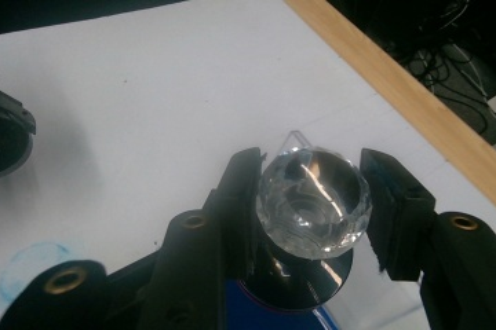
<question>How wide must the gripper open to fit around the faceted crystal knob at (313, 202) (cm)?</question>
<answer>That'd be about 3 cm.</answer>
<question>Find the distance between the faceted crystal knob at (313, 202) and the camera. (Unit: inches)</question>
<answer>The faceted crystal knob at (313, 202) sits about 4 in away.</answer>
